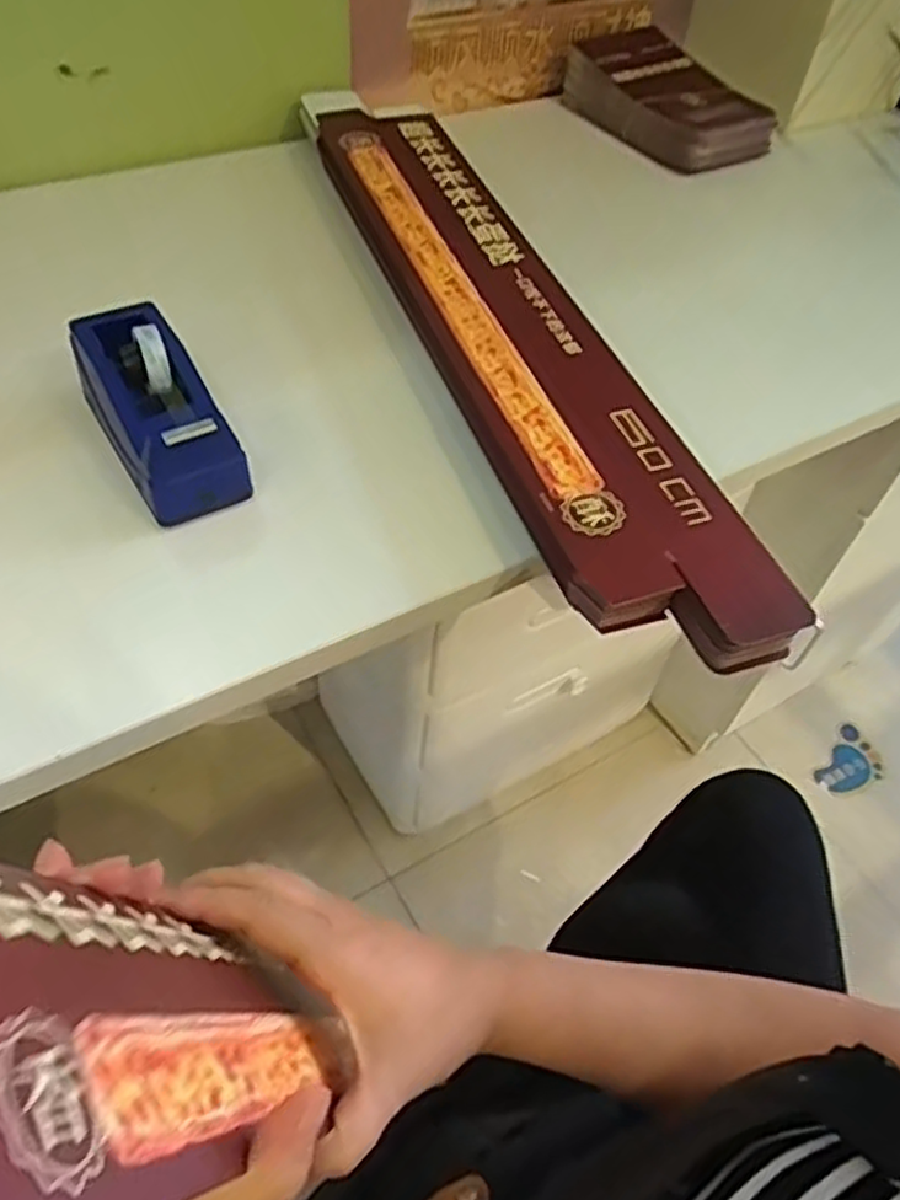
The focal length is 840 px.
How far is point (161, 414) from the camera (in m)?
0.509
